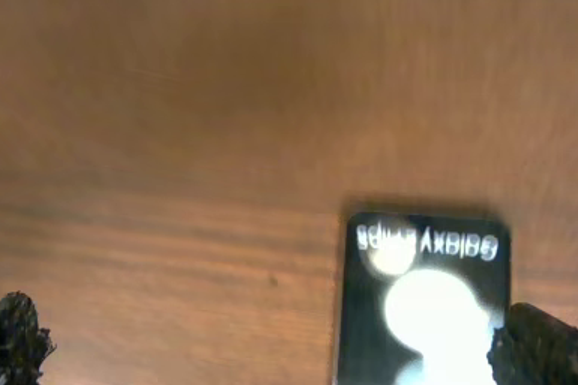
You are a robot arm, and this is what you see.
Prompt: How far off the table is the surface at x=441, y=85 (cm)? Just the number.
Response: 0.0

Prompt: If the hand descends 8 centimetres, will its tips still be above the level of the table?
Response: Yep

